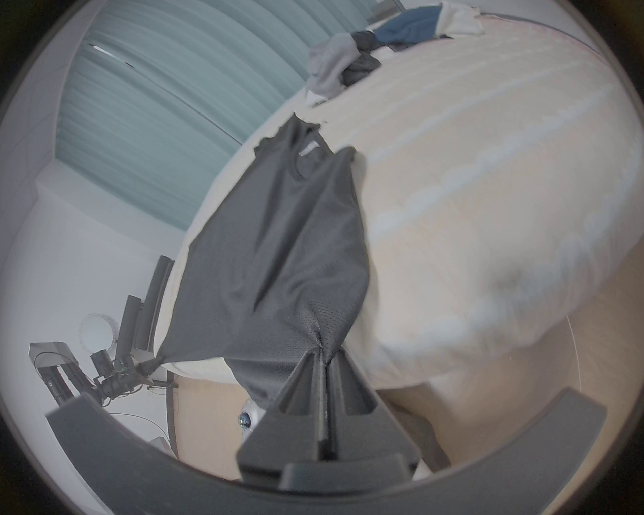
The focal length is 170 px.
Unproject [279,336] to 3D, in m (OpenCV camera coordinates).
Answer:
(-0.032, 0.060, 0.123)

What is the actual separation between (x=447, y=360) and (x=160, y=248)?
9.291 feet

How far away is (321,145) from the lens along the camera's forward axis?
0.223m

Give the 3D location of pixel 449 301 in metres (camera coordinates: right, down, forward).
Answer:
(0.065, 0.022, 0.076)

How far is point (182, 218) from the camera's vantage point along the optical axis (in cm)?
201.1

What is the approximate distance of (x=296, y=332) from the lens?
113 millimetres

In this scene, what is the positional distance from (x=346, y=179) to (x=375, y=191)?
26 millimetres

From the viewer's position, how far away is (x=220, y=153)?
1419mm

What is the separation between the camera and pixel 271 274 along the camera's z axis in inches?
6.38

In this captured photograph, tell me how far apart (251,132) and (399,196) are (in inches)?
69.32

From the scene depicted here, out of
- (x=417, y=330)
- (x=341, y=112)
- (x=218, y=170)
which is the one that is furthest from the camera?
(x=218, y=170)

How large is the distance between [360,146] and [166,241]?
2822 millimetres

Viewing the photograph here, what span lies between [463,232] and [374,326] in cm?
7.3

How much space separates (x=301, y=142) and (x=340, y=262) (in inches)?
10.28

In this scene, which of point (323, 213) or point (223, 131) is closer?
point (323, 213)

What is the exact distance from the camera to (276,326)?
13.0 centimetres

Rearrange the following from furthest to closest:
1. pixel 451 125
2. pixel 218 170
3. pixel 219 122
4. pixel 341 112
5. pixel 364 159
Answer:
pixel 218 170 → pixel 219 122 → pixel 341 112 → pixel 364 159 → pixel 451 125

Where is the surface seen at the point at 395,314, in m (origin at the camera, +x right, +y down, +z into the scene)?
(0.041, 0.032, 0.091)

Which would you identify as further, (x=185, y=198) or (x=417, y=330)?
(x=185, y=198)

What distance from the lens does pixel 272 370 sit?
4.73 inches

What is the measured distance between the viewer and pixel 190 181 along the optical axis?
1.591 metres

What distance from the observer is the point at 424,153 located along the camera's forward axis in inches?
4.50

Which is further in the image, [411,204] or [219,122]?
[219,122]
